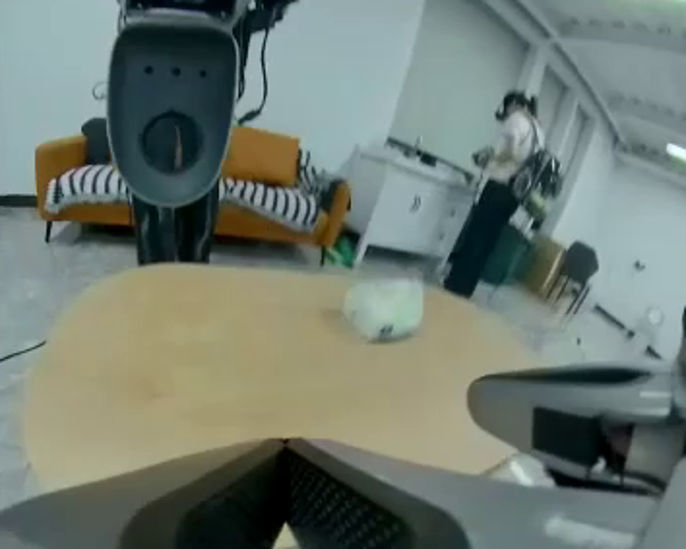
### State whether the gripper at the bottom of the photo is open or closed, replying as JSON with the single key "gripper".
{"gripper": "closed"}

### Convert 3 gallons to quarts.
12 quarts

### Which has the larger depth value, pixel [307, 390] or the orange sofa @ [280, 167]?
orange sofa @ [280, 167]

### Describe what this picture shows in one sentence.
A gripper's view over a light wooden table with a whitish packet on it, with robotic equipment around the table and an orange sofa, a white cabinet and a standing person in the room behind.

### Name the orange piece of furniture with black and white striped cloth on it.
It is a sofa.

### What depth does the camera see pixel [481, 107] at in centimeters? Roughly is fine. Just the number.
277

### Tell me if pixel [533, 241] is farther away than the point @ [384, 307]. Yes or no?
Yes

